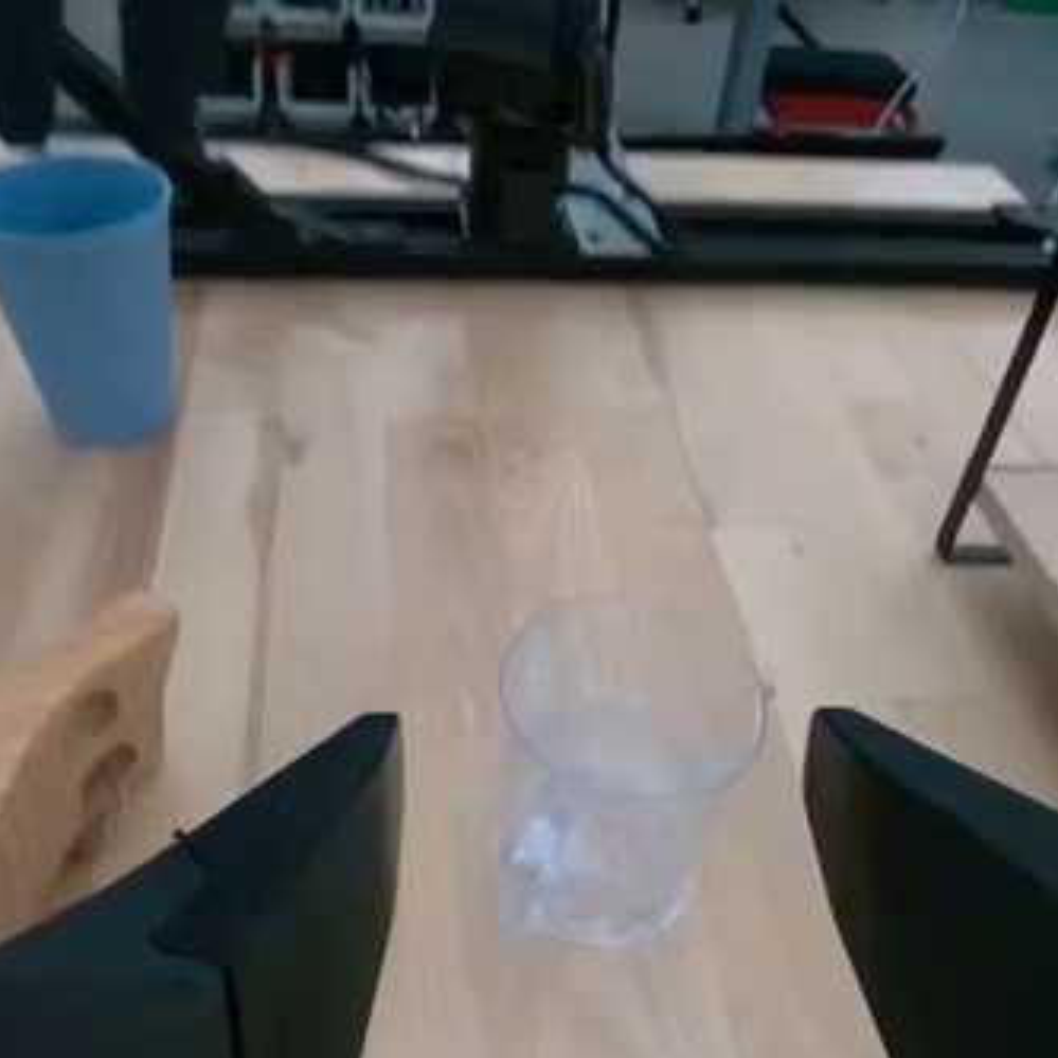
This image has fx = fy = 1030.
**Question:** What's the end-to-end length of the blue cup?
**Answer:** Somewhere around 12.0 centimetres.

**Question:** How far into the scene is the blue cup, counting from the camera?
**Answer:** Approximately 38.4 centimetres.

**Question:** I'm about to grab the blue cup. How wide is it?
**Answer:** Around 6.4 centimetres, I'd say.

